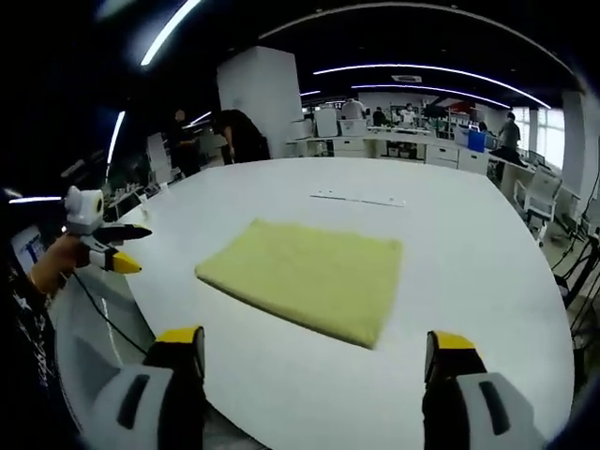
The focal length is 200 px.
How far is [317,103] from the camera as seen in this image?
552.2 cm

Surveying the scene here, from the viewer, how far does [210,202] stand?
29.17 inches

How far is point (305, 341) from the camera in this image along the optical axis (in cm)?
22.6

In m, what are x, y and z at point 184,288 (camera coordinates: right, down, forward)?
(-0.251, 0.098, 0.327)

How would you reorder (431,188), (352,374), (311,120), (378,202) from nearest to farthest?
(352,374)
(378,202)
(431,188)
(311,120)

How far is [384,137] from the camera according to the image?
7.037 feet

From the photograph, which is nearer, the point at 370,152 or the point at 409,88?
the point at 370,152

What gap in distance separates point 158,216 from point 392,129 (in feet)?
16.785

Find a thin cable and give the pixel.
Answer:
[103,315]

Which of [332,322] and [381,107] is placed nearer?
[332,322]

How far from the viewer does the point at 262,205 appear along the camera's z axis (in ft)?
2.025

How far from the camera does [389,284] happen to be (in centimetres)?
28.4

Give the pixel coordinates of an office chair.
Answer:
(542,196)

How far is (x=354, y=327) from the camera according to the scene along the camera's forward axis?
233 mm

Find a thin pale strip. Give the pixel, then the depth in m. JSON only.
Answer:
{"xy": [358, 200], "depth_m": 0.561}

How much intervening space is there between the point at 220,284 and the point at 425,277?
35.5 cm

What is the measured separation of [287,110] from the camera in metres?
2.774

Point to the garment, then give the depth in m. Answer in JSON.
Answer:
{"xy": [306, 277], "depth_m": 0.324}

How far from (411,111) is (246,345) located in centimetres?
666.6

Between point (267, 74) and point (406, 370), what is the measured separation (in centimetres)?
345.0

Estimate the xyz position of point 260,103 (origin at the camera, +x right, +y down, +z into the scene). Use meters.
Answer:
(-0.755, -2.031, 2.390)
